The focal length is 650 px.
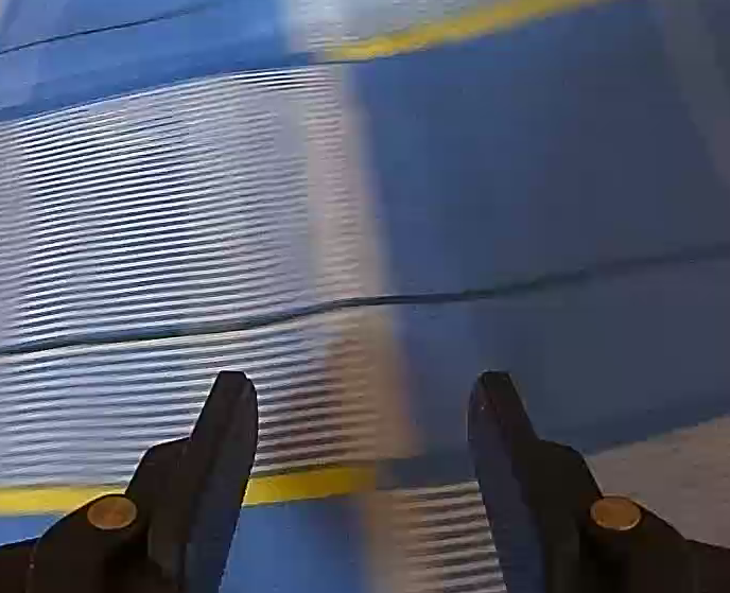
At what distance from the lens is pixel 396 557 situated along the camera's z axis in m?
0.140

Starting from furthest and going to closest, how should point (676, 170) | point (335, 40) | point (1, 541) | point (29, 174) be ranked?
point (335, 40) → point (29, 174) → point (676, 170) → point (1, 541)

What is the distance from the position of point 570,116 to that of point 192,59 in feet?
0.474

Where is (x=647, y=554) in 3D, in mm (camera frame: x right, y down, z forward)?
(34, 33, 71)

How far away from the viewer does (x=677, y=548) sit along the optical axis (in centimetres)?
7.1

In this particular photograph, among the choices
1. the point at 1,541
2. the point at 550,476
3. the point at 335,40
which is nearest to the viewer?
the point at 550,476

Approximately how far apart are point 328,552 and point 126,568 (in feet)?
0.249

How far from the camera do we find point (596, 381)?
159 mm

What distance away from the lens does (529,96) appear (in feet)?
0.688

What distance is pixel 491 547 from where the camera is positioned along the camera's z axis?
5.49 inches

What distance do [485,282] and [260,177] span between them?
0.078 meters

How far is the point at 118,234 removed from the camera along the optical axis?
19.5 centimetres

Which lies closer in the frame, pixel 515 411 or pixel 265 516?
pixel 515 411

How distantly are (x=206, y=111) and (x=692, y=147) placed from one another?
0.169 meters

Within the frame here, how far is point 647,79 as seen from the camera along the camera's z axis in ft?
0.663

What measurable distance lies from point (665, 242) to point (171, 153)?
16.2 cm

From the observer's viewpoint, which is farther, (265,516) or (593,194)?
(593,194)

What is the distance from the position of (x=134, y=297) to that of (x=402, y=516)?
98mm

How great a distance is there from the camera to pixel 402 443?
0.507 feet

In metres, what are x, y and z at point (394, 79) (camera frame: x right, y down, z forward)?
(0.010, -0.077, 0.221)

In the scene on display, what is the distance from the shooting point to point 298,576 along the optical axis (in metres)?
0.139

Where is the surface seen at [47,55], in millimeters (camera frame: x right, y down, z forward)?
(-141, -102, 248)

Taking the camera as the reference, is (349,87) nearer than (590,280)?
No
